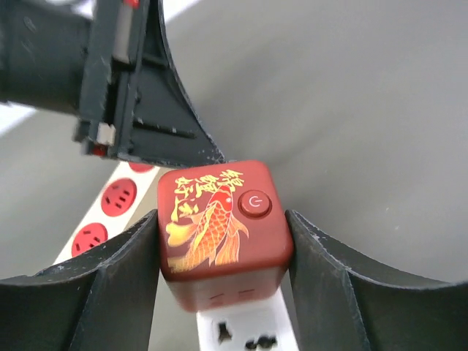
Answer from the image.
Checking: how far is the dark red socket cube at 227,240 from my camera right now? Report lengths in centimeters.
I'd say 11.7 cm.
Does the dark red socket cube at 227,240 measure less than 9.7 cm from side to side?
yes
